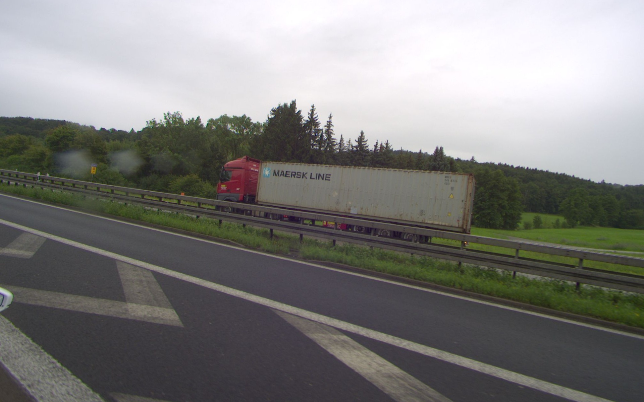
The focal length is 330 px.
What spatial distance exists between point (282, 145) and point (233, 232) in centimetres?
5007

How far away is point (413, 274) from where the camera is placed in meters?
8.70

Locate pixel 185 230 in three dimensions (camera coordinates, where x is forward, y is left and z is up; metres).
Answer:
(12.58, 5.24, -0.76)

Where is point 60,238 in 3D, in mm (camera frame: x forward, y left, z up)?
(8051, 6395, -658)

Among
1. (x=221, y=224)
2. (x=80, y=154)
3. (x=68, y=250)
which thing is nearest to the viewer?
(x=68, y=250)

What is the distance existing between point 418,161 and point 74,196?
61.5 metres

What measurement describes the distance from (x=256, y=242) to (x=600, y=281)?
9.30 meters

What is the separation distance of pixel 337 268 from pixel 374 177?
9.08 metres

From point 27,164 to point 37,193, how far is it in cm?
6349

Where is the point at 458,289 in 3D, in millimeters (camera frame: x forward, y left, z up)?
(7989, -3244, -1852)

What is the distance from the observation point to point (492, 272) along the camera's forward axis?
28.1 ft

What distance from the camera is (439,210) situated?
50.9 ft

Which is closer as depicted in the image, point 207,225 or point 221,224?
point 207,225

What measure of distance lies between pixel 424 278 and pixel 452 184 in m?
8.04

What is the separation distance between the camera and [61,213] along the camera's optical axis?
13.6 metres

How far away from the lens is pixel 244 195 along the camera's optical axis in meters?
20.9

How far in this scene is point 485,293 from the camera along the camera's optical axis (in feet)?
25.7

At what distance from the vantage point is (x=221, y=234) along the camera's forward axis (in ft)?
38.9

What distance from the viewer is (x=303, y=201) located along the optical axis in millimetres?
18973

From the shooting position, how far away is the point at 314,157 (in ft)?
188

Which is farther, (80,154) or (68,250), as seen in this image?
(80,154)

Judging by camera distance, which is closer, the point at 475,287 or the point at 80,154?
the point at 475,287

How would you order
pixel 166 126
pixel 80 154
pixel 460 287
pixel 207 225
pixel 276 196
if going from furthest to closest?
pixel 166 126, pixel 80 154, pixel 276 196, pixel 207 225, pixel 460 287
